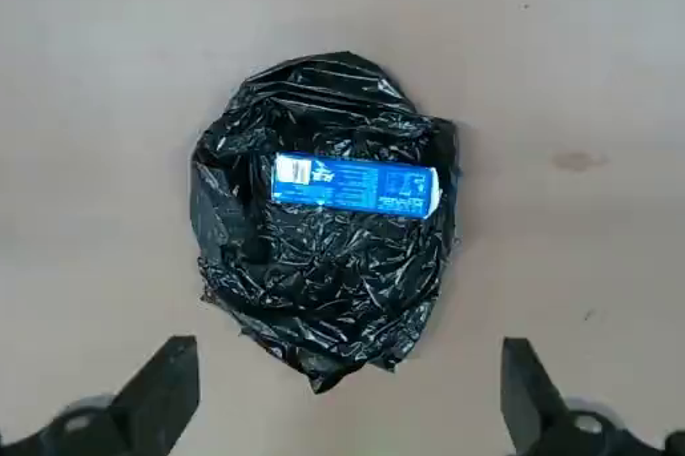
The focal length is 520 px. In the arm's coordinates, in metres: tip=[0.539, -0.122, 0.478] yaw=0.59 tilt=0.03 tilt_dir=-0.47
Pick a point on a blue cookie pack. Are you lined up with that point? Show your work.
Blue cookie pack: at (355, 185)
Spot straight below the gripper: (373, 166)
Offset right in the image ≈ -0.019 m
Offset up in the image ≈ -0.022 m
Image right, in the arm's axes = (cos(yaw), sin(yaw)) = (cos(0.59), sin(0.59)) = (0.831, 0.556)
Image up, in the arm's axes = (-sin(yaw), cos(yaw)) = (-0.556, 0.831)
Move = offset right * image right + offset up * image up = -0.019 * (0.831, 0.556) + (-0.022) * (-0.556, 0.831) = (-0.004, -0.029) m
Target = tip + move = (0.539, -0.122) + (-0.004, -0.029) = (0.535, -0.151) m
Distance to move = sqrt((-0.004)^2 + (-0.029)^2) = 0.029 m
Lined up (within 0.02 m)? 0.029 >= 0.02, so no
